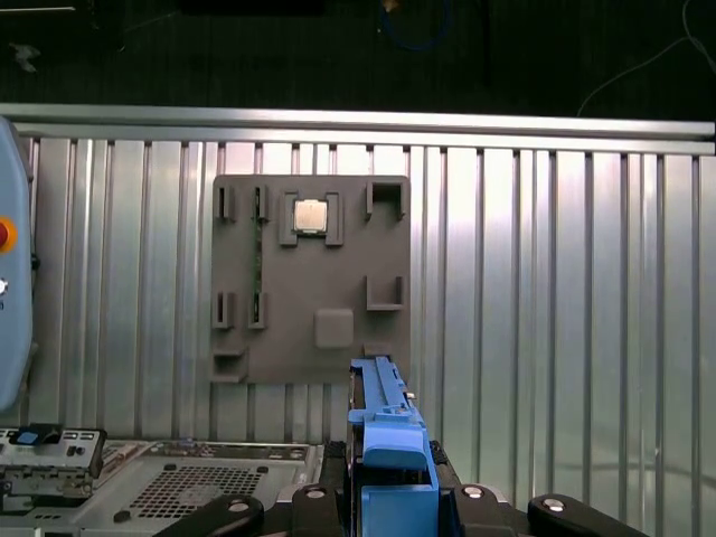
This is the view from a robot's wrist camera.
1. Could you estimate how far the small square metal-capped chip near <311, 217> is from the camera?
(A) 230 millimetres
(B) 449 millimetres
B
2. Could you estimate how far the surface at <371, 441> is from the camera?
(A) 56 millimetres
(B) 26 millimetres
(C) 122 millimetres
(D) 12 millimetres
C
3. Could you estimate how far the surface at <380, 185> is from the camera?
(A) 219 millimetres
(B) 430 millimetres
B
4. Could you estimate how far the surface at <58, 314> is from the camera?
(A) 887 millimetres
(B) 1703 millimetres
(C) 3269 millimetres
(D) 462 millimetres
D
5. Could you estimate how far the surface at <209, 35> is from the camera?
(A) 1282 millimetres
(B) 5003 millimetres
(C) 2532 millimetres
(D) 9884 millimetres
A
